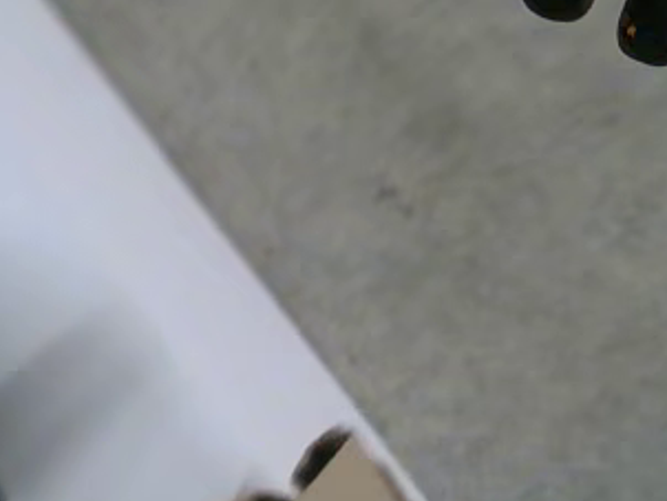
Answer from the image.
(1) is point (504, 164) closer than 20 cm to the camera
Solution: No
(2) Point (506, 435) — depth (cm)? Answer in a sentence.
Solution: Measured from the camera, point (506, 435) is 61.2 cm away.
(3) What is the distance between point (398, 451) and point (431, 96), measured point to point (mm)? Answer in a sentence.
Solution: The 3D distance between point (398, 451) and point (431, 96) comes to 252 mm.
